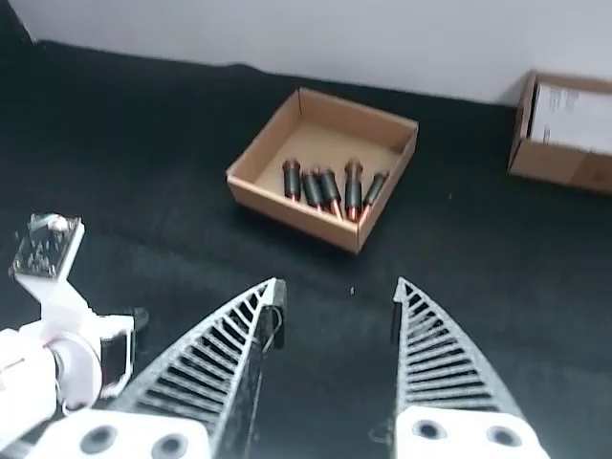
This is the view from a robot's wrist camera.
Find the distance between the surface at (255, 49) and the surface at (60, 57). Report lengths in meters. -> 0.366
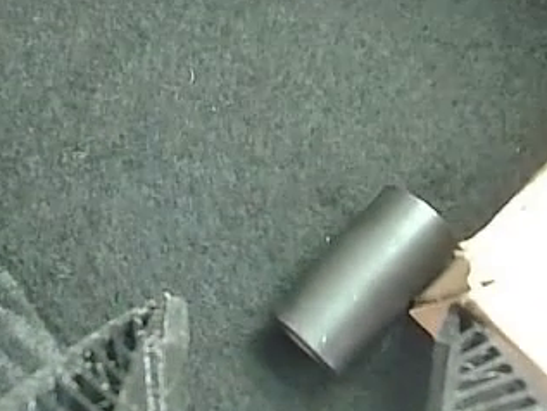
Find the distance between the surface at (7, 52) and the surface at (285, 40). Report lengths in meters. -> 0.060
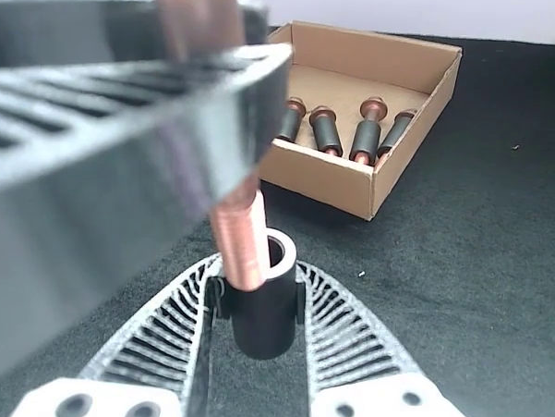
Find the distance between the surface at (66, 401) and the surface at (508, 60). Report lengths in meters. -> 0.422
